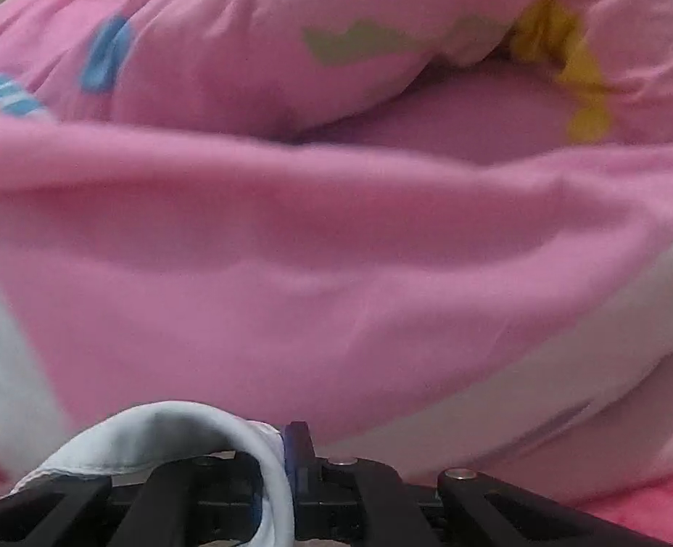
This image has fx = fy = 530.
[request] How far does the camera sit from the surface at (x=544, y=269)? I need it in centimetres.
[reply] Around 16.4cm.
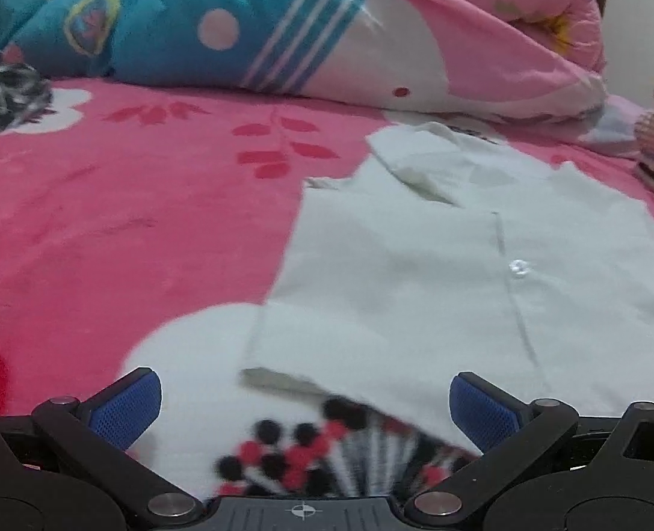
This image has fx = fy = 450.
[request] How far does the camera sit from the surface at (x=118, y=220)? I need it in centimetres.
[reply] Around 25.4cm.
